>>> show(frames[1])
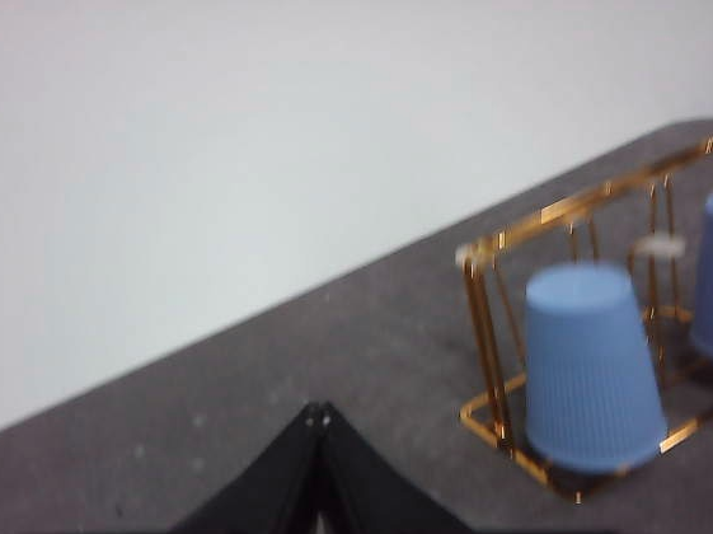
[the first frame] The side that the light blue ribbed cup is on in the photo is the right.
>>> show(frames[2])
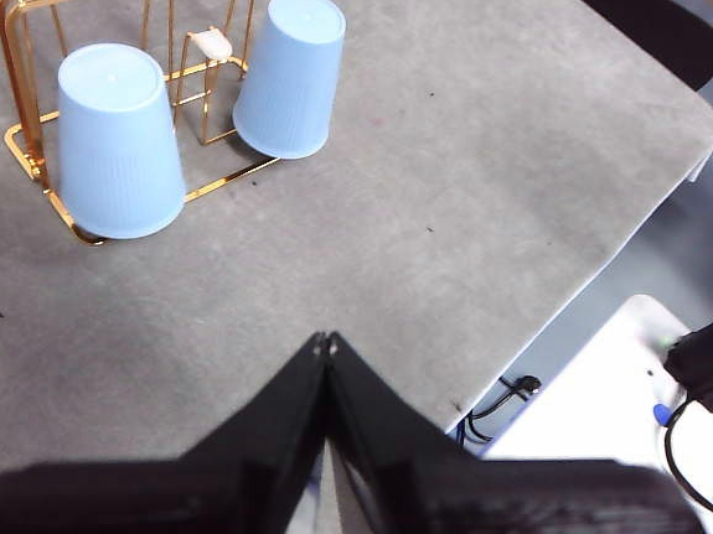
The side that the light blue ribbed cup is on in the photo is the left.
